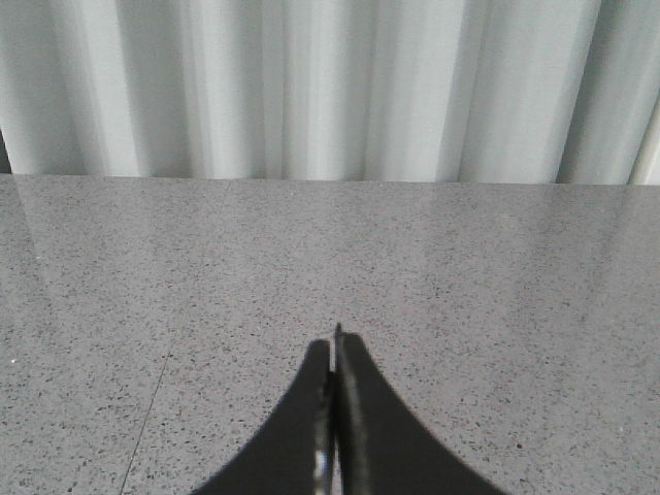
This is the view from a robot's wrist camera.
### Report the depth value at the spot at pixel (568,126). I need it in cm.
68.2 centimetres

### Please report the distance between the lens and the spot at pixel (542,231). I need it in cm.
58.1 centimetres

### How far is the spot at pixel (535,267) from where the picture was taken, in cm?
51.2 centimetres

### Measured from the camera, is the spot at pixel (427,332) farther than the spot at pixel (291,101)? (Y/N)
N

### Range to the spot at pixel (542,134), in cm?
67.3 centimetres

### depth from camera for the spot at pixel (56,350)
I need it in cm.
38.3 centimetres

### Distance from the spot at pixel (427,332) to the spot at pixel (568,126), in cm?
42.3 centimetres

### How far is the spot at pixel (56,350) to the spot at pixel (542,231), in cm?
49.9 centimetres

